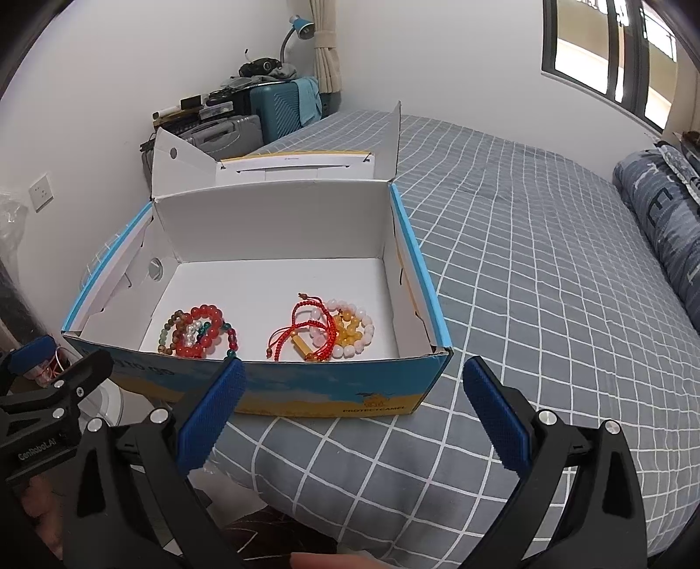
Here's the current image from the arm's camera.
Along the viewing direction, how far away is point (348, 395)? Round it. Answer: 0.18 m.
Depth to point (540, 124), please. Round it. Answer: 0.81 m.
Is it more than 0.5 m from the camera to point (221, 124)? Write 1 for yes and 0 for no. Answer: 1
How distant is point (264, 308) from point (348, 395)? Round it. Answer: 0.17 m.
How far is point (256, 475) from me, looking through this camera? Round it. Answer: 0.19 m.
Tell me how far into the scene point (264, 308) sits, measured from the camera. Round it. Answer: 0.31 m.
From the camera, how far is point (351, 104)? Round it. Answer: 1.16 m.
